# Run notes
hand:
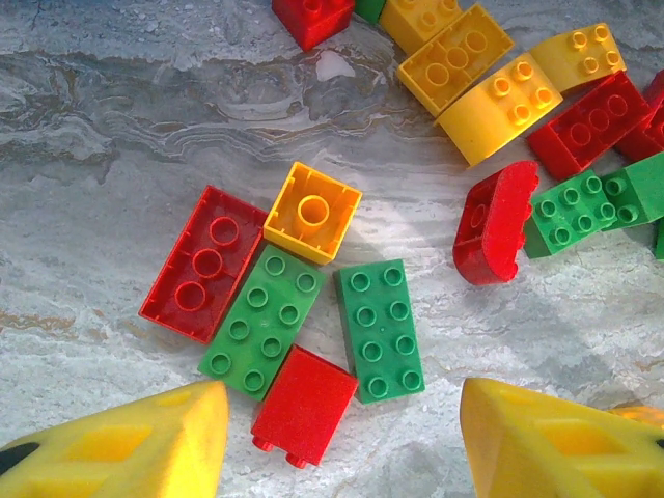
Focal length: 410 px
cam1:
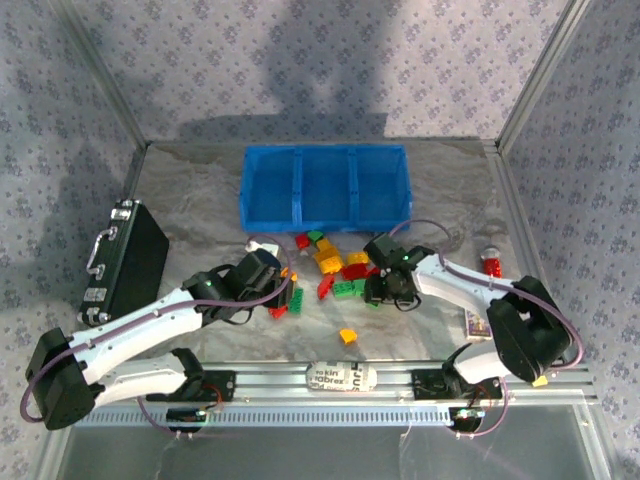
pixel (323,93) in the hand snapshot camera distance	0.223 metres
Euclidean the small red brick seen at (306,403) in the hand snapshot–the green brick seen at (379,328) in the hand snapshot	0.047 metres
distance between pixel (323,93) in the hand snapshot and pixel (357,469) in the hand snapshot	0.196 metres
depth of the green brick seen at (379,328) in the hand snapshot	0.190 metres
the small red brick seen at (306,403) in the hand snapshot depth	0.169 metres
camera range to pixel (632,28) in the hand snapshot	0.266 metres
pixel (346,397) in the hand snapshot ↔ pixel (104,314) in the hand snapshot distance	0.118 metres
